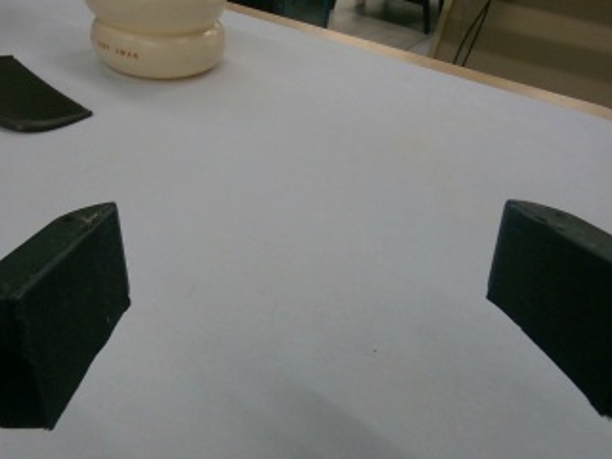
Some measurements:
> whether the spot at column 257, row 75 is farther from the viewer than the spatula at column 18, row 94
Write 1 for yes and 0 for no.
1
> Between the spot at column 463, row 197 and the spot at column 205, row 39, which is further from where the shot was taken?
the spot at column 205, row 39
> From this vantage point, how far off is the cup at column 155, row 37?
28.5 centimetres
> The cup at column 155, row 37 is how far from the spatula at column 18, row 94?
9.8 centimetres
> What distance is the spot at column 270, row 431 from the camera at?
12.7 centimetres
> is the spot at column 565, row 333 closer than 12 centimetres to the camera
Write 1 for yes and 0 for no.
1
